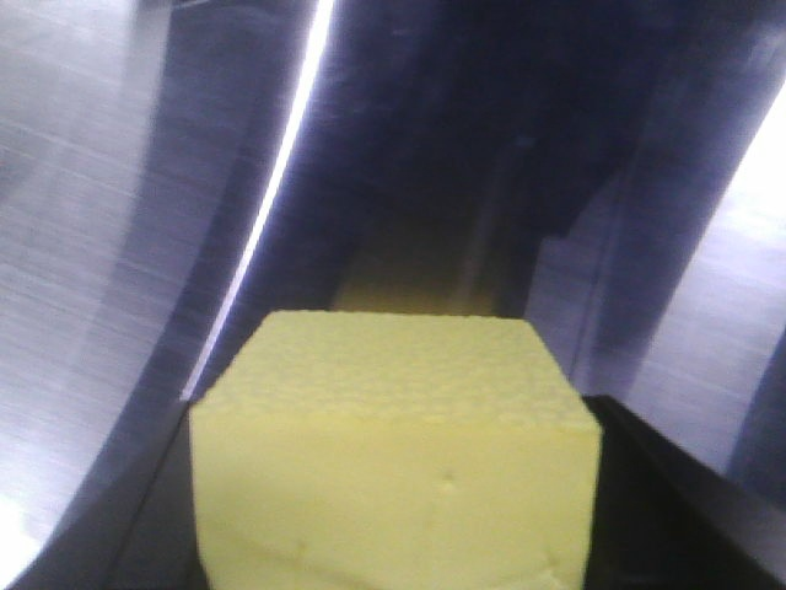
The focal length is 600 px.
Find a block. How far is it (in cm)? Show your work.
Pixel: (393, 456)
Opposite edges: (190, 449), (599, 449)
Size in the image = 599 - 190 = 409 px
Real size ≈ 4.7 cm
Distance = focal length × real size / size in the image = 600 × 4.7 / 409 = 6.9 cm
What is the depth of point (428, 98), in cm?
14.7
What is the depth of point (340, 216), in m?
0.155
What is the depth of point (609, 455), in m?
0.088
